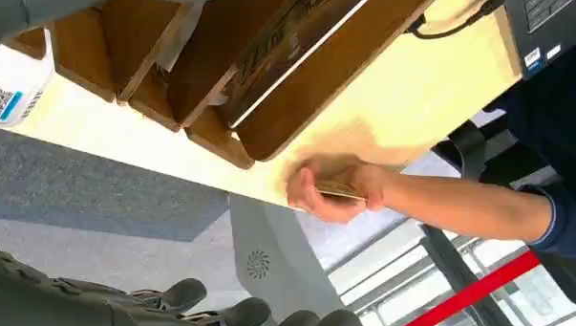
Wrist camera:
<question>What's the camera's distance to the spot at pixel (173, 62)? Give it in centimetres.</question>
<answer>About 15.9 centimetres</answer>
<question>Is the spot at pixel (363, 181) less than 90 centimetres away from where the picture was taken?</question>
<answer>Yes</answer>
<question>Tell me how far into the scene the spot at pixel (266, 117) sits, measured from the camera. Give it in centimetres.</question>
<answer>About 16.3 centimetres</answer>
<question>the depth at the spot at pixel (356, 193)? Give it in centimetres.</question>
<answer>About 45.9 centimetres</answer>
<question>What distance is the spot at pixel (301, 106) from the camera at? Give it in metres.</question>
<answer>About 0.154 metres</answer>
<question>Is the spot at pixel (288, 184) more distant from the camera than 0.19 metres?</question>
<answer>Yes</answer>
